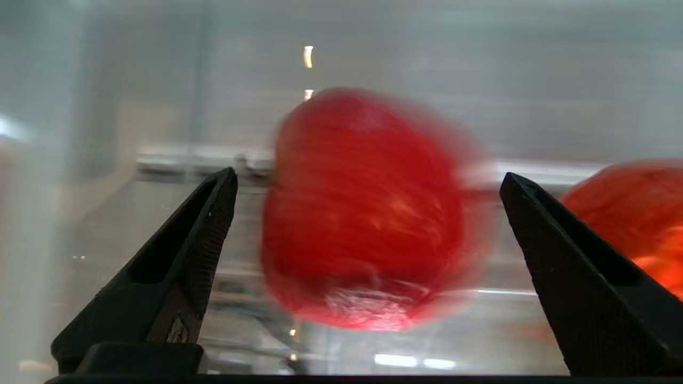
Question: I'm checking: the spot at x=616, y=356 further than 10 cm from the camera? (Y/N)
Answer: N

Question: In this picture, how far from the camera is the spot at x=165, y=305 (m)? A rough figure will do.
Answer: about 0.07 m

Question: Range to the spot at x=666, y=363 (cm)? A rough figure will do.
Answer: about 6 cm

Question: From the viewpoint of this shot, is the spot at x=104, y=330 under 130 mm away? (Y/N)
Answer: Y

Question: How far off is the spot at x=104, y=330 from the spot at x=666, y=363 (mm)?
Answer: about 105 mm

